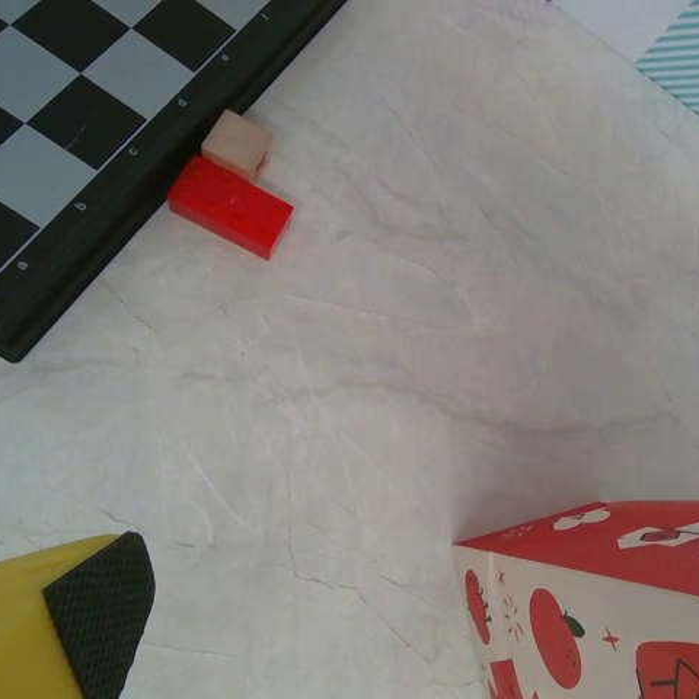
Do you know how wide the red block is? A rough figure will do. approx. 4 cm
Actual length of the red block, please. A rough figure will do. approx. 6 cm
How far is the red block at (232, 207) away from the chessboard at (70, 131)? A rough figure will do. approx. 9 cm
